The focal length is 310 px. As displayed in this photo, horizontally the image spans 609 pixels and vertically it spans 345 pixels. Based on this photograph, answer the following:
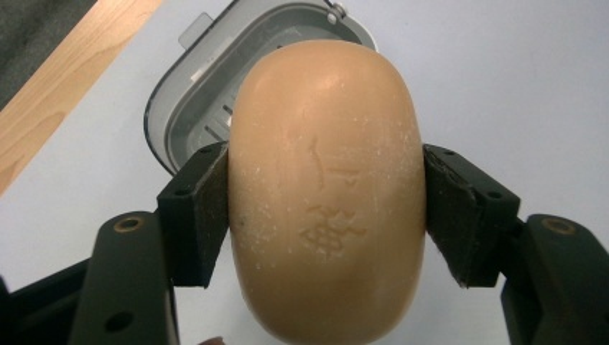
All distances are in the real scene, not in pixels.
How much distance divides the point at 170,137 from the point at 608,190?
0.272 metres

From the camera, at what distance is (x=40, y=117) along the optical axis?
0.808ft

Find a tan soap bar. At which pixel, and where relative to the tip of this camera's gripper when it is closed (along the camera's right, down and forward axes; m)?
(326,187), offset (0.001, 0.008, -0.033)

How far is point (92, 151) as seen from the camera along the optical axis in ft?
0.712

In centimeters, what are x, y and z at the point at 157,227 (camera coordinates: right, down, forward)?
(-3.3, 1.2, 6.9)

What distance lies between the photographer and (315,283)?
0.254 ft

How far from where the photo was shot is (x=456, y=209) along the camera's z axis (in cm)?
7.9

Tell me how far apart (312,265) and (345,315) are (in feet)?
0.055

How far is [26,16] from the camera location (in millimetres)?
945

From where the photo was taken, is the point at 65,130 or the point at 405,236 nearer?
the point at 405,236

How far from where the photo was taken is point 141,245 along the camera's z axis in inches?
2.51

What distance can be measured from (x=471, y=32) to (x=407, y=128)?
182mm

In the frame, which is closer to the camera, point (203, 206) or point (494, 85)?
point (203, 206)

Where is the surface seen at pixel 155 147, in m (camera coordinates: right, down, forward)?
(-0.079, -0.013, 0.165)

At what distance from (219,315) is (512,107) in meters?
0.235

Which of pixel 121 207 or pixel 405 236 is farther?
pixel 121 207

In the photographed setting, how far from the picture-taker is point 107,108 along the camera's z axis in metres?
0.222

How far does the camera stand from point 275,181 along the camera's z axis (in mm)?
77
